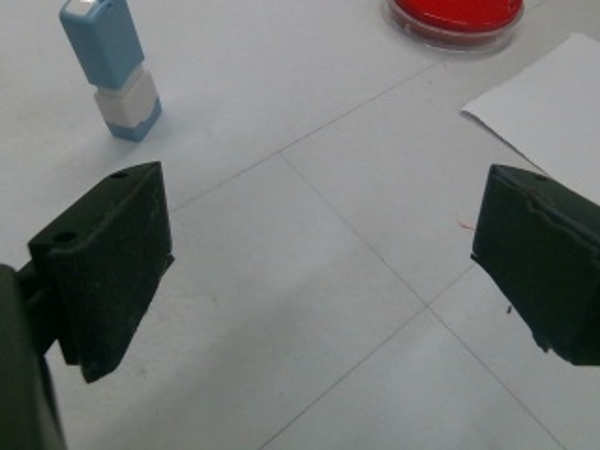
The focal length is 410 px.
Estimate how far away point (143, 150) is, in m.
0.182
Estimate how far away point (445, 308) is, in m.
0.149
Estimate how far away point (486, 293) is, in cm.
15.3
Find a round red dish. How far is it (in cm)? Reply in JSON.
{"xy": [454, 23], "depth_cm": 21.5}
